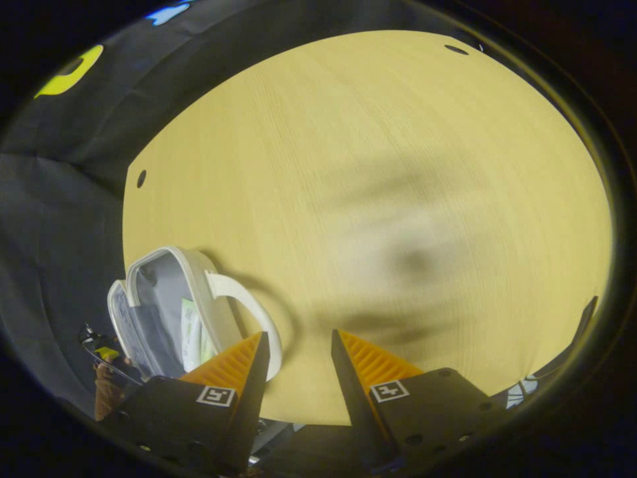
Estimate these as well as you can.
> What depth would a depth sensor at the camera report for the point at x=310, y=192? In centimetres, please. Roughly is fine. Reply in plain English.
The camera sees the point at x=310, y=192 at a depth of 17 centimetres.
> What's the distance from my viewpoint to the point at x=369, y=127? In centimetres, please. Roughly is fine. Reply in plain English.
The point at x=369, y=127 is at a depth of 16 centimetres.
> The open white suitcase at pixel x=169, y=305 or the wooden table at pixel x=375, y=165, which one's closer? Reply in plain English.
Of the wooden table at pixel x=375, y=165 and the open white suitcase at pixel x=169, y=305, the one in front from the camera's view is the wooden table.
> Which one is more distant from the lens: the point at x=269, y=103 or the point at x=314, y=224? Reply in plain English.
Of the pair the point at x=269, y=103 and the point at x=314, y=224, the one farther out is the point at x=269, y=103.
> Distance between the wooden table at pixel x=375, y=165 and the open white suitcase at pixel x=169, y=305 please
In centimetres, please. Roughly is fine. Reply in plain English.
Taking depth into account, the wooden table at pixel x=375, y=165 and the open white suitcase at pixel x=169, y=305 are 28 centimetres apart.
